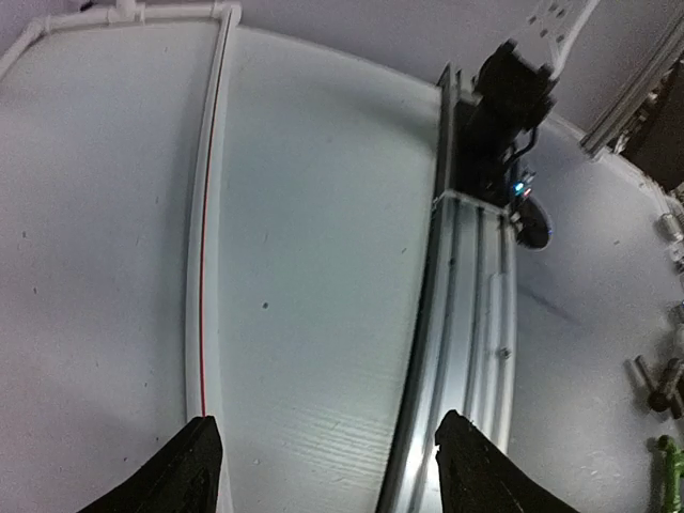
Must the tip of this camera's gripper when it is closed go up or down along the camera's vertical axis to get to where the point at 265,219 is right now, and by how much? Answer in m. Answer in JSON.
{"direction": "up", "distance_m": 0.082}

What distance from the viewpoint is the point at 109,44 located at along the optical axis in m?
0.496

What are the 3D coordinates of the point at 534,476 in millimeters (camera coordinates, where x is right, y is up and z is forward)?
(189, -212, 259)

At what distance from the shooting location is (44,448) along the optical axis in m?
0.192

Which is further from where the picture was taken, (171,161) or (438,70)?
(438,70)

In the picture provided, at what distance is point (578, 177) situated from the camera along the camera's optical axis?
0.560 metres

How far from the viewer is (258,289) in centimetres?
31.6

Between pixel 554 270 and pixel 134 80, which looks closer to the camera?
pixel 554 270

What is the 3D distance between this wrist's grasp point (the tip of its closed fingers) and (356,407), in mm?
198

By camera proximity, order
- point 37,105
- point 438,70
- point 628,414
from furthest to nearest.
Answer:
point 438,70
point 37,105
point 628,414

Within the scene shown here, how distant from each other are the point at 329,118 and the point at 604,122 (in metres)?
0.543

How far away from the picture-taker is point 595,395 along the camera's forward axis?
32.2 centimetres

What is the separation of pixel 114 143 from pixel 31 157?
11.7cm

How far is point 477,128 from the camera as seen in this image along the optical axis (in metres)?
0.405

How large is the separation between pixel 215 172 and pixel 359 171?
0.169 meters

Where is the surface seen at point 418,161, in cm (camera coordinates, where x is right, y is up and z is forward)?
(11.4, 11.7, 46.6)

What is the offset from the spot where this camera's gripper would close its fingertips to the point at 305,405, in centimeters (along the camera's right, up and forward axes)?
(-2.2, -7.0, 17.4)

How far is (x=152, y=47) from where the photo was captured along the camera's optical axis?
50.6cm

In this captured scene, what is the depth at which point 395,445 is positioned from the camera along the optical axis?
0.262 metres

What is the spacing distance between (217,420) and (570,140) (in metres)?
0.771

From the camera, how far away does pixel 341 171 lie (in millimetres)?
422

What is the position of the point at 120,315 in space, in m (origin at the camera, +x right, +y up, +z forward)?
(-0.181, -0.056, 0.270)

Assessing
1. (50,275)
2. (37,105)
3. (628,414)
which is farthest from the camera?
(37,105)

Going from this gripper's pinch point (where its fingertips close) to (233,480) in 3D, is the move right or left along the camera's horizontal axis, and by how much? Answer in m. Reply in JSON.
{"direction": "left", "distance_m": 0.073}

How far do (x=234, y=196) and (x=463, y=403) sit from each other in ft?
0.978

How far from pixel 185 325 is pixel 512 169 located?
1.399 ft

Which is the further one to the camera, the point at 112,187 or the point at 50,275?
the point at 112,187
